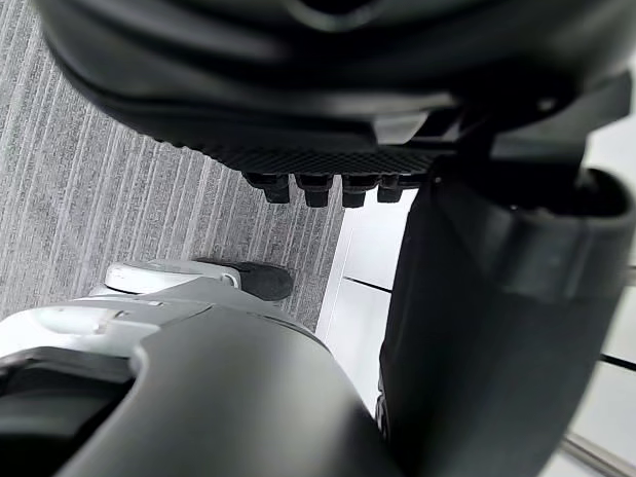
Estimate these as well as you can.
A straight line from the grey ribbed floor at pixel (114, 196) to the spot at (28, 214) would be 13.5 cm long.
In the depth comparison of the grey ribbed floor at pixel (114, 196) and the spot at (238, 169), the closer one is the spot at (238, 169).
The z-distance from the camera to the spot at (31, 373) is 6.3 cm.
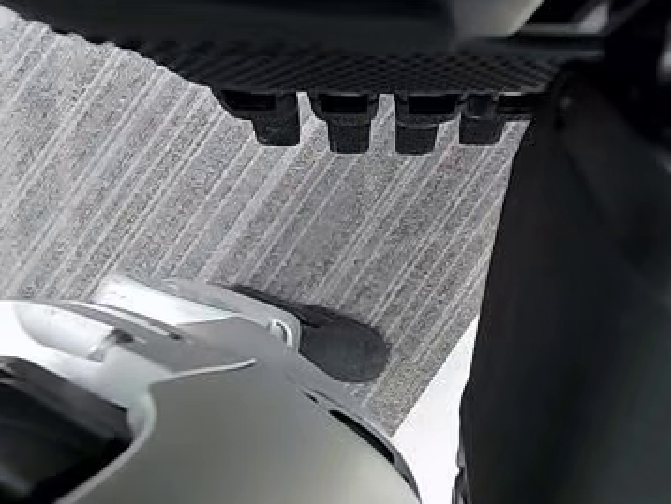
A straight line from the spot at (130, 469) to the spot at (447, 75) would be 6.7 cm long.
In the depth comparison of the spot at (193, 474) and the spot at (544, 308), the closer one is the spot at (544, 308).
The z-distance from the camera to the spot at (357, 190) is 60.9 cm.
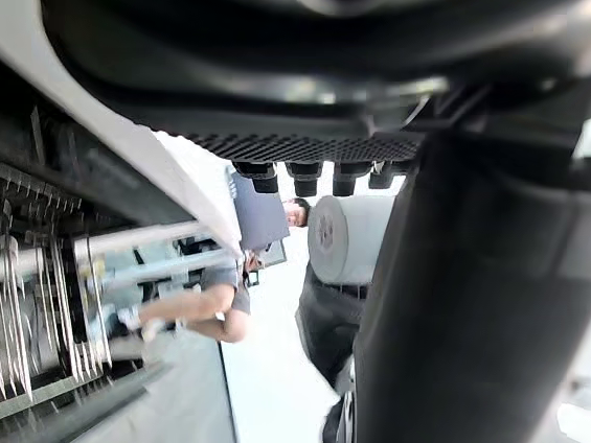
A straight line from the spot at (386, 281) to the cup at pixel (357, 237) would be 13.5 cm long.
In the depth comparison of the spot at (386, 281) and the cup at pixel (357, 237), the closer one is the spot at (386, 281).
The z-distance from the camera to the spot at (224, 274) is 130.9 cm.
